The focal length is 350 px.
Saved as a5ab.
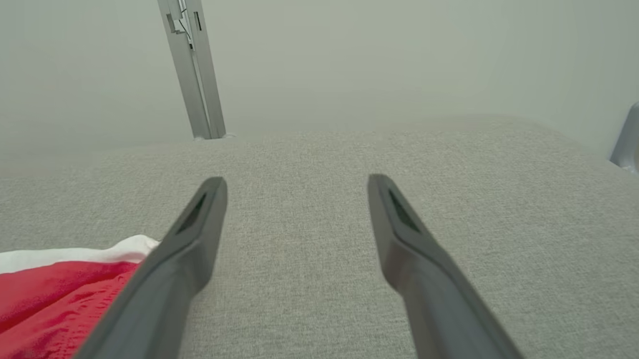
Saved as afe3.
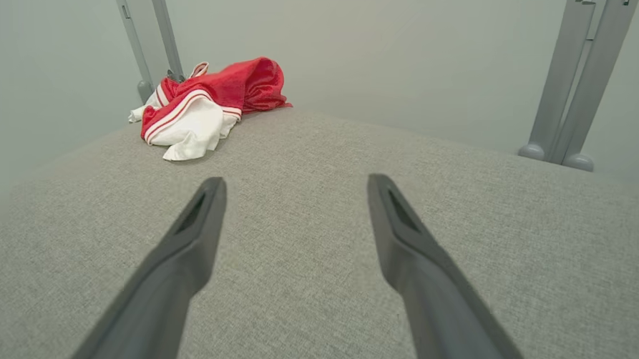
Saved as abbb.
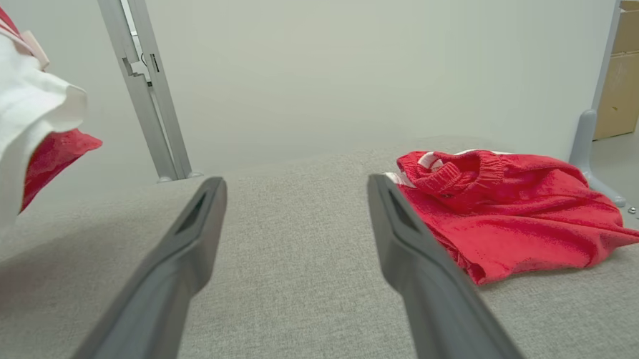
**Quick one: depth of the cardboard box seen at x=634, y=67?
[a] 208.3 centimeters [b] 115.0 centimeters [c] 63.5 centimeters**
b

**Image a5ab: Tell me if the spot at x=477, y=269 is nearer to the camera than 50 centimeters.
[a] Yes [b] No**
a

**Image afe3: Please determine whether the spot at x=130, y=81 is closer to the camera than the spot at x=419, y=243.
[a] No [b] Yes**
a

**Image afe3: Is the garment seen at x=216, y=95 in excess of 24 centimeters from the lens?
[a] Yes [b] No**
a

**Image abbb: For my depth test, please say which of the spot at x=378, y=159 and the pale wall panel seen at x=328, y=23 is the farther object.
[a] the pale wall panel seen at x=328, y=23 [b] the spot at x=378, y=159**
a

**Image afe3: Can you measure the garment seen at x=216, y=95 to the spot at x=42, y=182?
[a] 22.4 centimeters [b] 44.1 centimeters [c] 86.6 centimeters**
a

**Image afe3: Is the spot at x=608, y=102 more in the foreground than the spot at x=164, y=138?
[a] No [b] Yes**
a

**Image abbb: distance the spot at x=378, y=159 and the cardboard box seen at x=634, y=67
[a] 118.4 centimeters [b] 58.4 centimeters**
a

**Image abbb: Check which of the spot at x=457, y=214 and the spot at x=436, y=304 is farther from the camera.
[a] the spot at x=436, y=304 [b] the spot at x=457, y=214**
b

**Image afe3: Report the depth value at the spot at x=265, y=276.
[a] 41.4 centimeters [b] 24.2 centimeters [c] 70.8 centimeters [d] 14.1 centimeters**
b

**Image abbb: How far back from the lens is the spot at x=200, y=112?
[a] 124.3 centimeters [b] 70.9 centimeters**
b

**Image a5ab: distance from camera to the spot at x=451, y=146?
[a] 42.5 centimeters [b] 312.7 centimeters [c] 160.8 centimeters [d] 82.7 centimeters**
a

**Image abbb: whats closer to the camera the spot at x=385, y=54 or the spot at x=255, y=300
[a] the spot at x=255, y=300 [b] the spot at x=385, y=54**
a

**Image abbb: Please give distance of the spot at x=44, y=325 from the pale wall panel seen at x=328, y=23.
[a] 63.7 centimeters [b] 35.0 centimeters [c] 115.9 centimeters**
a

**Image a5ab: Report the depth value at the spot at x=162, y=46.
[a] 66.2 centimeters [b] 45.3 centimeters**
a

